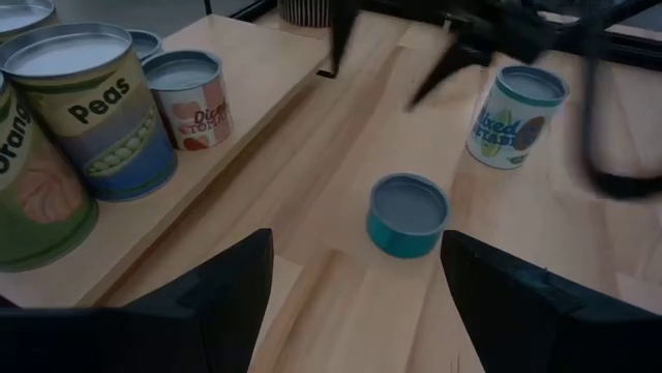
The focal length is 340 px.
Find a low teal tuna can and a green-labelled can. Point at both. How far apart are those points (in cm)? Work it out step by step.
Low teal tuna can: pixel (410, 203), depth ≈ 28.7 cm
Green-labelled can: pixel (49, 211), depth ≈ 19.8 cm
Gap across the image ≈ 23.5 cm
Depth gap = 28.7 − 19.8 = 8.9 cm
Total distance = √(gap across the image² + depth gap²) = √(23.5² + 8.9²) = 25.1 cm
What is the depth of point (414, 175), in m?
0.301
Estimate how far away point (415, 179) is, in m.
0.298
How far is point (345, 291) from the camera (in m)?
0.257
